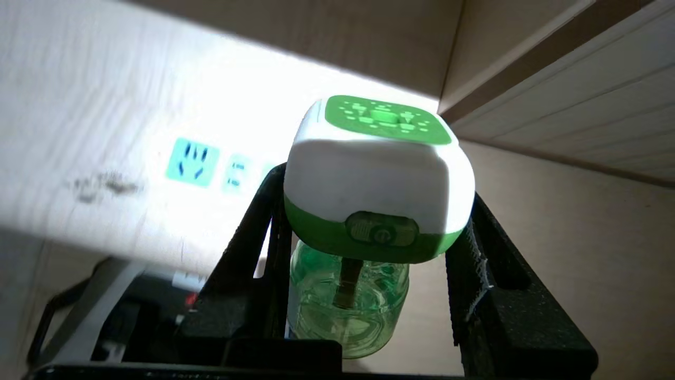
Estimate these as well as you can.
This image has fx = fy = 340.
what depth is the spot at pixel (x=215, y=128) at 11.4 in
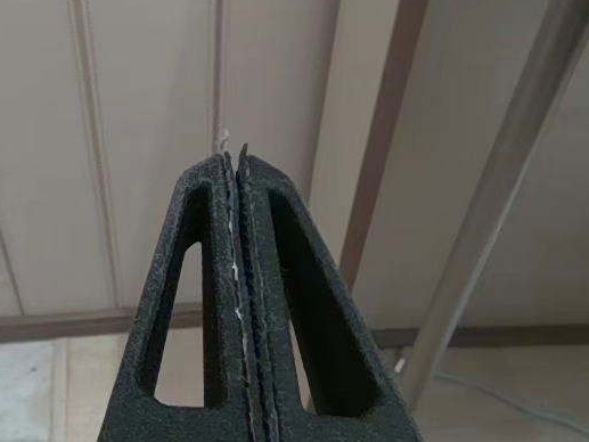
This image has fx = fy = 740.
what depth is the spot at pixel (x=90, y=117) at 29.2 in
